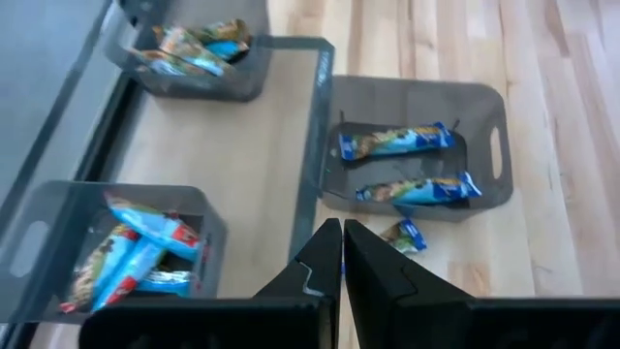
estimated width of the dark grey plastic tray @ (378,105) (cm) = 20.0
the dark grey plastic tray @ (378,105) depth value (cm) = 38.5
